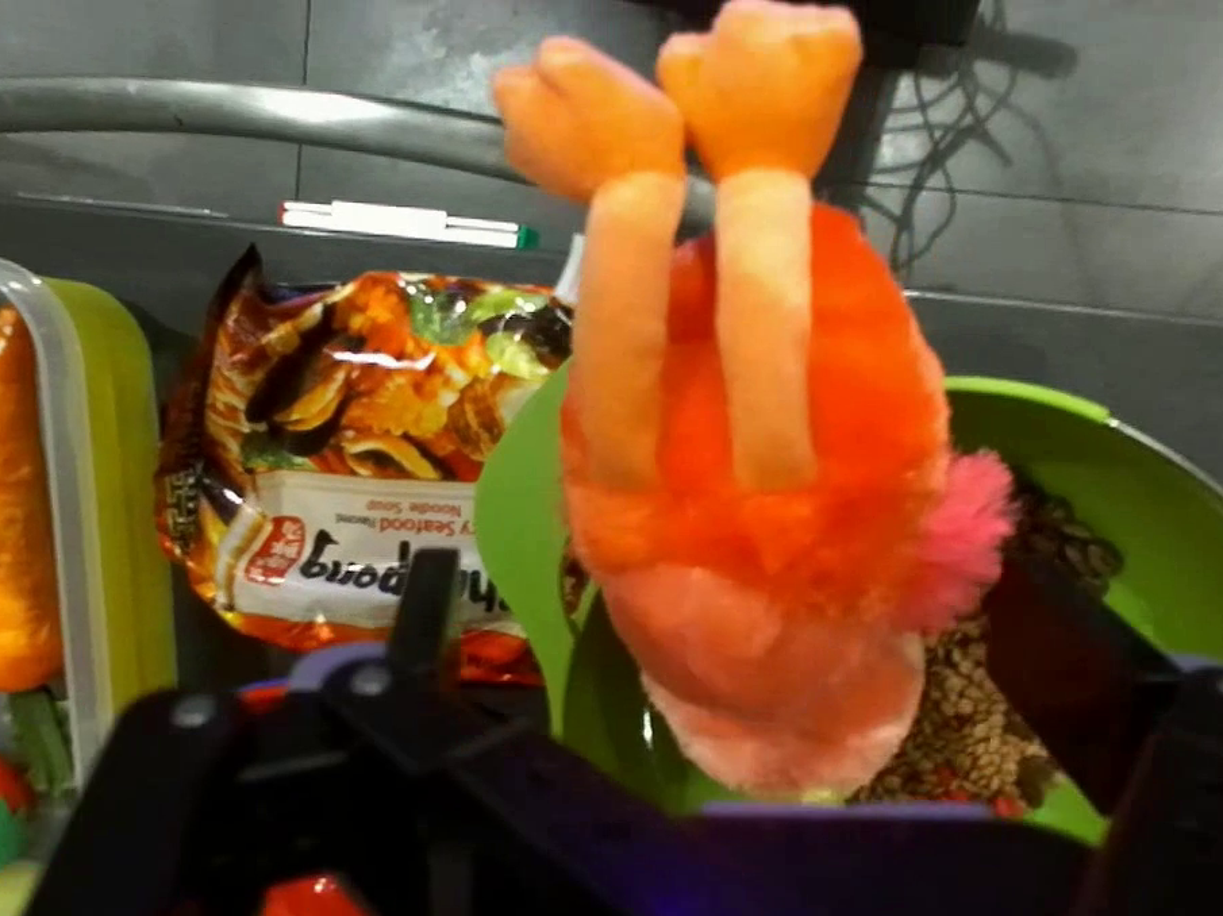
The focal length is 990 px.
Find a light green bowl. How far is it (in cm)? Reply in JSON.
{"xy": [1211, 592], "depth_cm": 26.3}
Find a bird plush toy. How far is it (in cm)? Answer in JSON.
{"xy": [791, 528], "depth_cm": 17.7}
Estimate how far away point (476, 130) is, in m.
0.405
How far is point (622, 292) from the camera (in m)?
0.172
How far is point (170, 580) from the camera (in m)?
0.361
